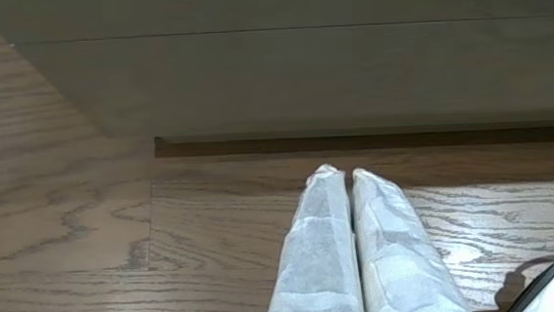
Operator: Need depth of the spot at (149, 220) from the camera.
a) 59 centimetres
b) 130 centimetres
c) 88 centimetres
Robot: c) 88 centimetres
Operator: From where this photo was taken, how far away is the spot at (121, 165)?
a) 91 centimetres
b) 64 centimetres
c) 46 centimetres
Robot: a) 91 centimetres
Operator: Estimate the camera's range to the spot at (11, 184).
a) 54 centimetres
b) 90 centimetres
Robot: b) 90 centimetres
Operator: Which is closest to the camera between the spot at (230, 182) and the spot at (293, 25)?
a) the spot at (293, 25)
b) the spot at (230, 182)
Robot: a) the spot at (293, 25)
